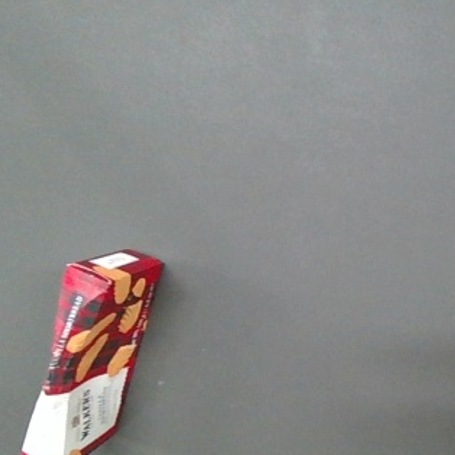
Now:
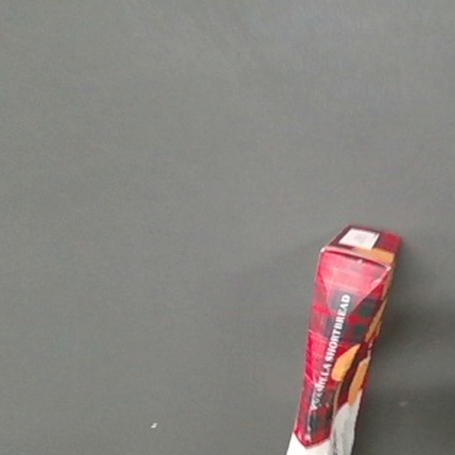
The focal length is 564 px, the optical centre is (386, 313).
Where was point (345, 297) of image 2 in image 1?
[79, 298]
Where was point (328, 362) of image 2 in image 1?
[63, 339]
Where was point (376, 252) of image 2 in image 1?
[112, 271]
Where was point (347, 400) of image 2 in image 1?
[105, 372]
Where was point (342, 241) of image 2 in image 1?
[95, 260]
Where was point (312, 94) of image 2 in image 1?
[107, 155]
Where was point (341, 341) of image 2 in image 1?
[73, 326]
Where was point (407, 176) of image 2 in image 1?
[170, 220]
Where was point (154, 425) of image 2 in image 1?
out of view
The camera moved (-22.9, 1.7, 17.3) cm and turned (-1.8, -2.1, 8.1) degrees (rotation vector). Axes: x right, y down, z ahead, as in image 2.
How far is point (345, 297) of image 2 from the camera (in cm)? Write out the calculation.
Match in image 1: (79, 298)
Lens distortion: small
Without the rotation = (79, 298) rotated by (1.8, 2.1, -8.1) degrees = (105, 322)
Shift in x = 105 - 345 = -240 px
Pixels from centre = 105 - 386 = -281 px
Depth = (focal length × move right - pixels from centre × move ahead) / shift = (564 × (-22.9) - (-281) × 17.3) / (-240) = (-12915.6 - (-4861.3)) / (-240) = -8054.3 / (-240) = 33.6 cm
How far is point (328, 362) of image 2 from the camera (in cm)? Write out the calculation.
Match in image 1: (63, 339)
Lens distortion: small
Without the rotation = (63, 339) rotated by (1.8, 2.1, -8.1) degrees = (96, 364)
Shift in x = 96 - 328 = -232 px
Pixels from centre = 96 - 386 = -290 px
Depth = (focal length × move right - pixels from centre × move ahead) / shift = (564 × (-22.9) - (-290) × 17.3) / (-232) = (-12915.6 - (-5017)) / (-232) = -7898.6 / (-232) = 34.0 cm
